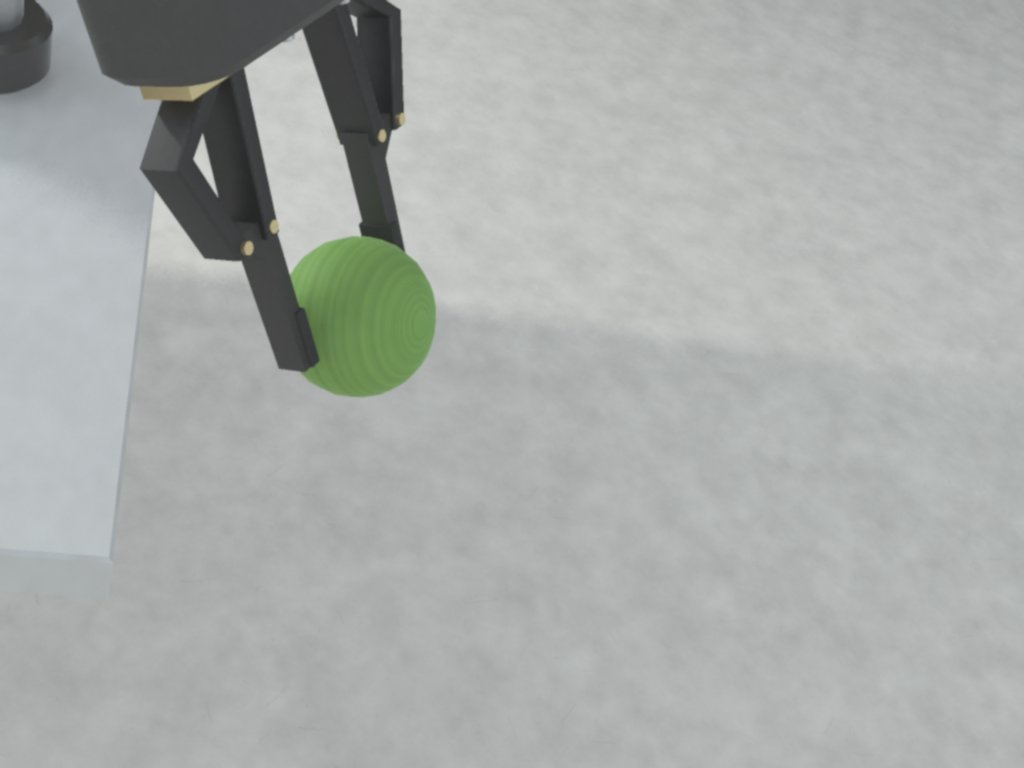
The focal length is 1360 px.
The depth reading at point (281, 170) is 2.01 metres.
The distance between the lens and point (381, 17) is 0.50 metres.
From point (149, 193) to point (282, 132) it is 1.30 metres.
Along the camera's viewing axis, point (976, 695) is 1.62 metres out.
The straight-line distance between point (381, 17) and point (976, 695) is 1.37 metres.
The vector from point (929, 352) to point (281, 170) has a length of 1.04 metres.
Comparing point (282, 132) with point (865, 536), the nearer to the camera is point (865, 536).
